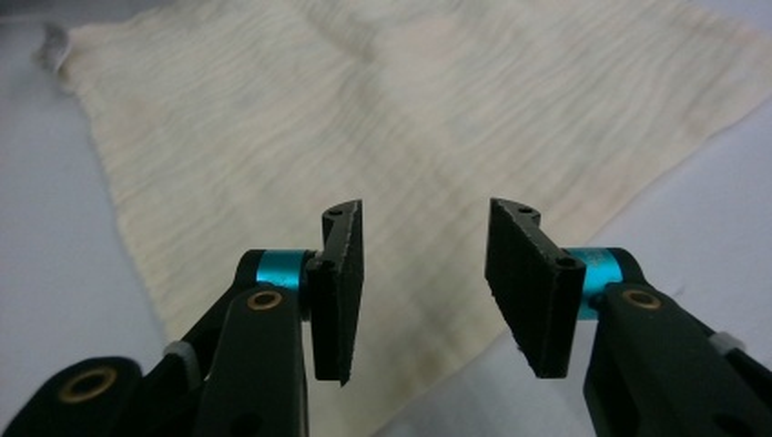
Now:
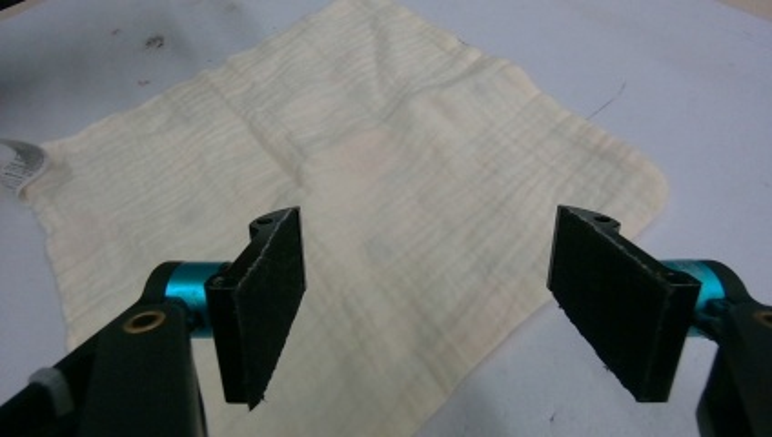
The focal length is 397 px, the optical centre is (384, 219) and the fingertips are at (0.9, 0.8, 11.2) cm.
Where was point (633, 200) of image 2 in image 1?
[751, 71]
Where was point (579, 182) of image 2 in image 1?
[683, 59]
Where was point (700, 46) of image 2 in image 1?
out of view
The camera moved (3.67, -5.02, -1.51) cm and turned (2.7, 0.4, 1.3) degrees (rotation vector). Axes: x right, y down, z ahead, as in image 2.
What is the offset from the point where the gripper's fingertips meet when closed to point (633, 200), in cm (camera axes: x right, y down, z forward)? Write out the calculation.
Same point in image 1: (751, 71)
Lens distortion: small
With the camera's turn undone = (751, 71) rotated by (-2.7, -0.4, -1.3) degrees = (737, 85)
Disparity in y = 85 - 200 = -115 px
Pixels from centre = 85 - 219 = -134 px
Depth = (focal length * move down - pixels from centre * move ahead) / disparity = (397 * (-5.02) - (-134) * (-1.51)) / (-115) = (-1992.94 - 202.34) / (-115) = -2195.28 / (-115) = 19.1 cm
Right of the camera = (x - centre x) * depth / focal length = (633 - 384) * 19.1 / 397 = 12.0 cm
Down from the camera = (y - centre y) * depth / focal length = (200 - 219) * 19.1 / 397 = -0.9 cm
Offset = (right, down, depth) - fingertips = (12.0, -0.9, 19.1) - (0.9, 0.8, 11.2) = (11.1, -1.7, 7.9) cm
If I closed now, would that point be between the fingertips? no
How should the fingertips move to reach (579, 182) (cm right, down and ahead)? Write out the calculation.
Same point in image 1: (683, 59)
Lens distortion: small
With the camera's turn undone = (683, 59) rotated by (-2.7, -0.4, -1.3) degrees = (670, 75)
Disparity in y = 75 - 182 = -107 px
Pixels from centre = 75 - 219 = -144 px
Depth = (focal length * move down - pixels from centre * move ahead) / disparity = (397 * (-5.02) - (-144) * (-1.51)) / (-107) = (-1992.94 - 217.44) / (-107) = -2210.38 / (-107) = 20.7 cm
Right of the camera = (x - centre x) * depth / focal length = (579 - 384) * 20.7 / 397 = 10.2 cm
Down from the camera = (y - centre y) * depth / focal length = (182 - 219) * 20.7 / 397 = -1.9 cm
Offset = (right, down, depth) - fingertips = (10.2, -1.9, 20.7) - (0.9, 0.8, 11.2) = (9.3, -2.7, 9.5) cm
If I closed now, would that point be between the fingertips? no
